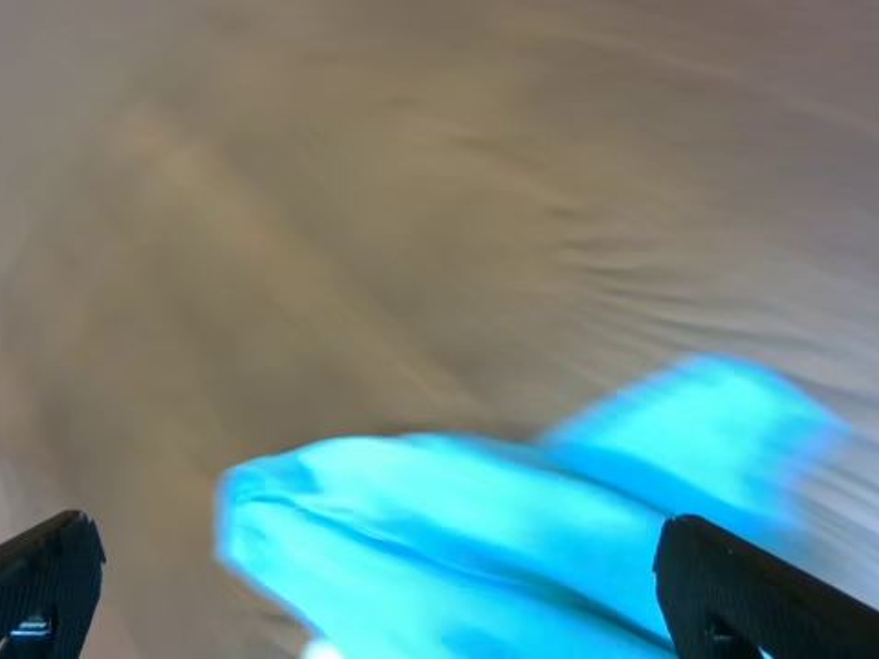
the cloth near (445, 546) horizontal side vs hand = Right
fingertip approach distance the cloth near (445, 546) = 15.9 cm
